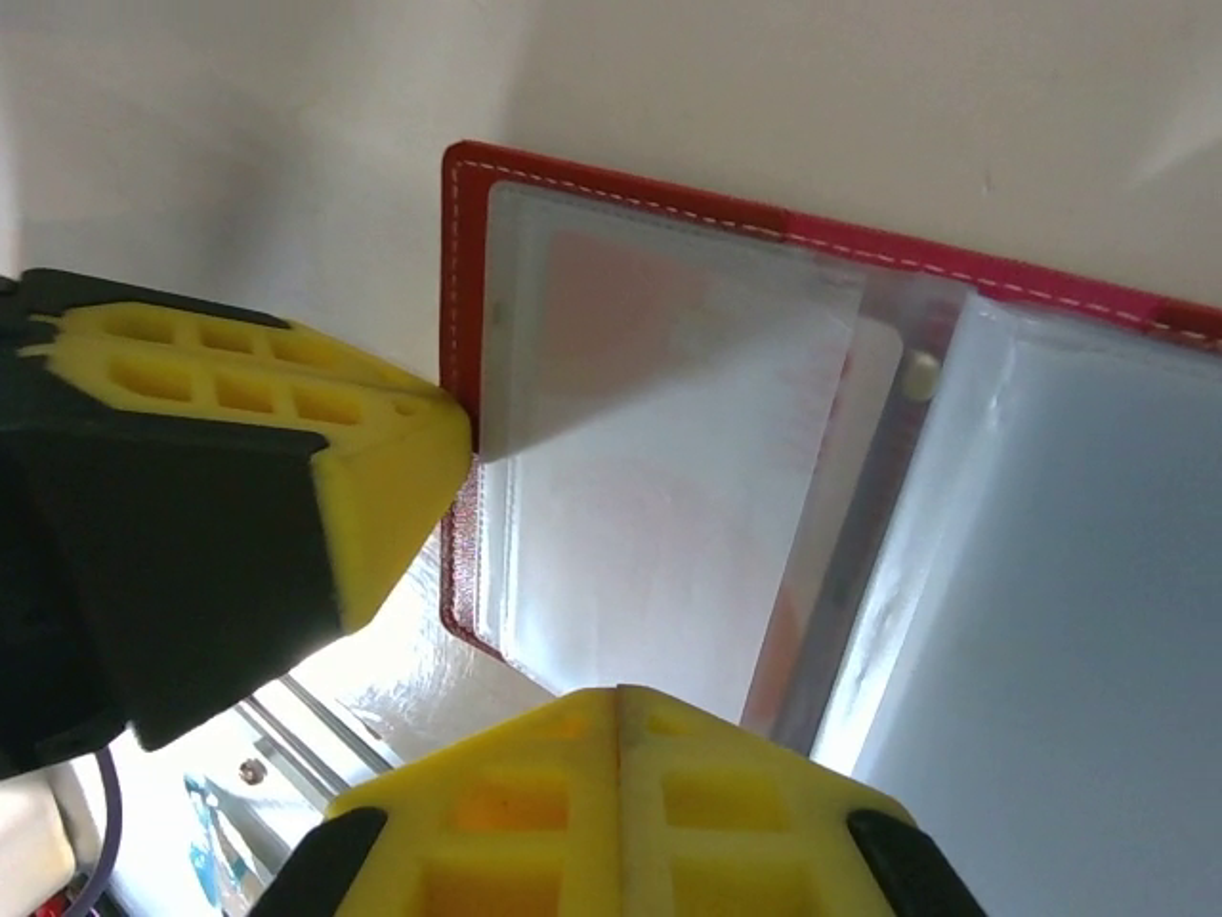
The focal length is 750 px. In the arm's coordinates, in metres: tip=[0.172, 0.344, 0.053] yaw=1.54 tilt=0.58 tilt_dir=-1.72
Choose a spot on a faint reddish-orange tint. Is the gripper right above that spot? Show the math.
Faint reddish-orange tint: at (787, 640)
Going straight down, the gripper lands at: (731, 604)
Error right in the image ≈ 0.010 m
Error up in the image ≈ -0.003 m
Image right, in the arm's axes = (cos(yaw), sin(yaw)) = (cos(1.54), sin(1.54)) = (0.031, 1.000)
Image up, in the arm's axes = (-sin(yaw), cos(yaw)) = (-1.000, 0.031)
Move = error right * image right + error up * image up = 0.010 * (0.031, 1.000) + (-0.003) * (-1.000, 0.031) = (0.003, 0.010) m
Target = tip + move = (0.172, 0.344) + (0.003, 0.010) = (0.175, 0.354) m
Length of the move = sqrt(0.003^2 + 0.010^2) = 0.010 m
Lined up (within 0.02 m)? 0.010 < 0.02, so yes
